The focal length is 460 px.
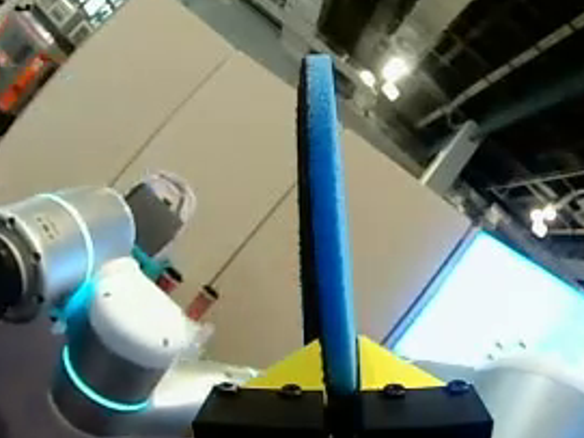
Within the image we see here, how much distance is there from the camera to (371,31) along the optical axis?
8.04 metres

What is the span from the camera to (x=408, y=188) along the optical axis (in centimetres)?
215.4

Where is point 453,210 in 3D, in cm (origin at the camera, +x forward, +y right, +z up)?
(210.0, 77.4, 3.2)

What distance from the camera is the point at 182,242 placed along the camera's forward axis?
2280mm

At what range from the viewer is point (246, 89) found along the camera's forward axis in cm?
236.0

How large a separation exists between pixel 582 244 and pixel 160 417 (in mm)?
10246

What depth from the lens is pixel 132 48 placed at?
7.981ft

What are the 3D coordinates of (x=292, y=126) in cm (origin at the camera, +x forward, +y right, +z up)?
(230.0, -0.3, 47.1)

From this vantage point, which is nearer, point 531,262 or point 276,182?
point 531,262

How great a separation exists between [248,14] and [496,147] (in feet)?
19.18

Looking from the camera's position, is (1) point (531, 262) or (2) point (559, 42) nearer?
(1) point (531, 262)

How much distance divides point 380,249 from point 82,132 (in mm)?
1767

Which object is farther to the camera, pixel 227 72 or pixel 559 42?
pixel 559 42

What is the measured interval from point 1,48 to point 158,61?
7.626ft

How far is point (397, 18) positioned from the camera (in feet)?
23.73

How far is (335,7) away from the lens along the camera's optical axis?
8.08 metres

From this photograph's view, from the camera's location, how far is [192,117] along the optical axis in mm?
2375
